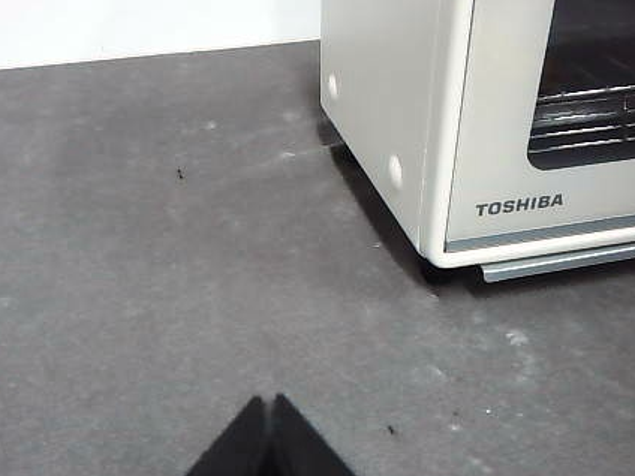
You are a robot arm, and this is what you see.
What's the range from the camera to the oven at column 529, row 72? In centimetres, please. Roughly 27.7cm.
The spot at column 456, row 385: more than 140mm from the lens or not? yep
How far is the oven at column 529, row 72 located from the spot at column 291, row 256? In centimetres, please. I'd say 16.0cm.
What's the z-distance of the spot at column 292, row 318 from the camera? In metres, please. The depth is 0.334m.
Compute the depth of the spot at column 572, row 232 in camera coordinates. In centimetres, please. Roughly 32.8cm from the viewpoint.
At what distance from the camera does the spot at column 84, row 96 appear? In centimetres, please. Depth: 60.1cm.
